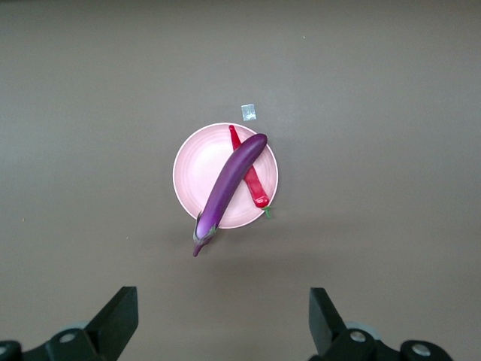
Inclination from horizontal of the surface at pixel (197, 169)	7 degrees
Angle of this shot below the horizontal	85 degrees
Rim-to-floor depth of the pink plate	20 mm
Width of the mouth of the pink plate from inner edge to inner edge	185 mm
